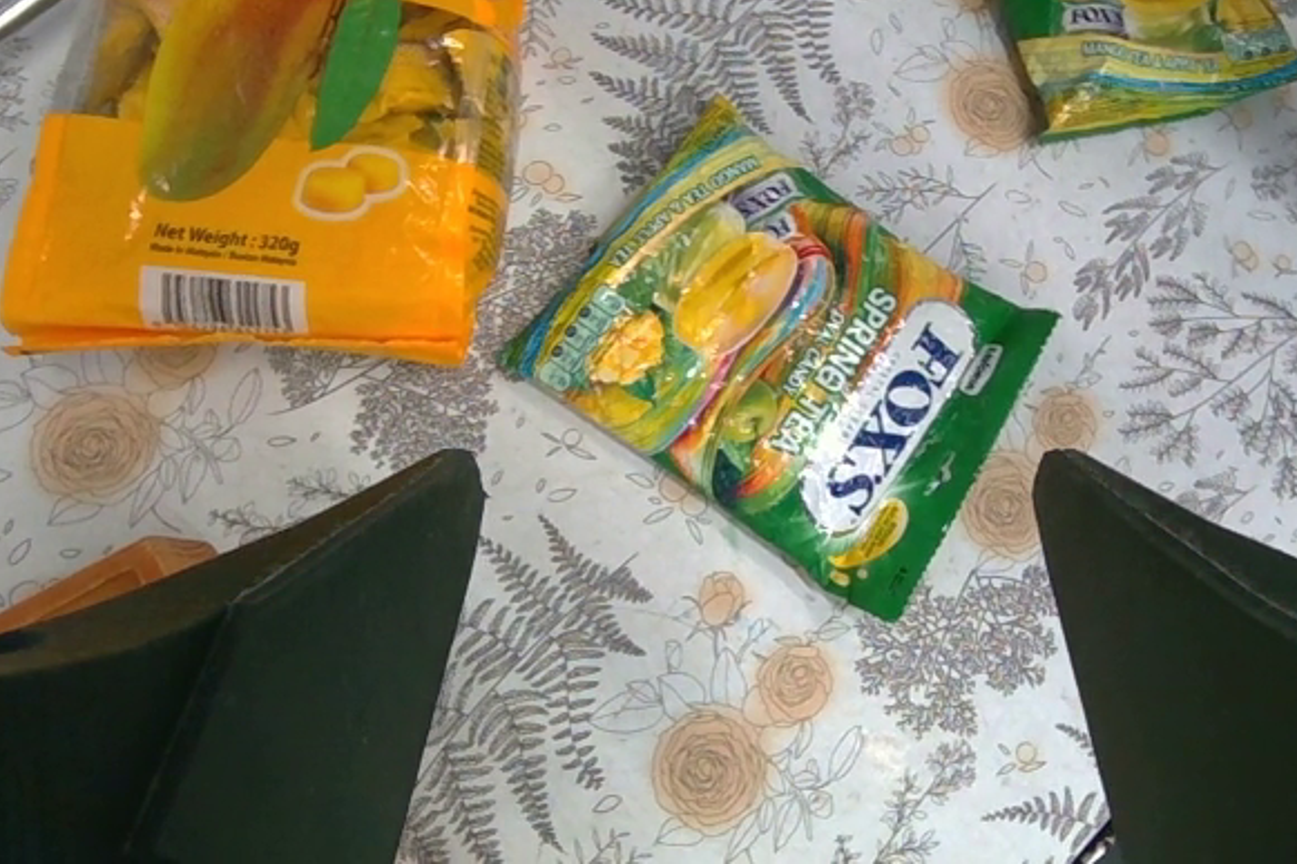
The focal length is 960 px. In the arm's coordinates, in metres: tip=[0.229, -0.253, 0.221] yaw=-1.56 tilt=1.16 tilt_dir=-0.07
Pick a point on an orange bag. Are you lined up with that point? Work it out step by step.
Orange bag: at (268, 199)
Spot straight below the gripper: (666, 550)
Gap right in the image ≈ -0.129 m
Gap up in the image ≈ 0.099 m
Image right, in the arm's axes = (cos(yaw), sin(yaw)) = (cos(-1.56), sin(-1.56)) = (0.011, -1.000)
Image up, in the arm's axes = (-sin(yaw), cos(yaw)) = (1.000, 0.011)
Move = gap right × image right + gap up × image up = -0.129 × (0.011, -1.000) + 0.099 × (1.000, 0.011) = (0.098, 0.130) m
Goal = tip + move = (0.229, -0.253) + (0.098, 0.130) = (0.327, -0.123) m
Distance to move = √(0.098² + 0.130²) = 0.163 m
Lined up (within 0.02 m)? 0.163 ≥ 0.02, so no
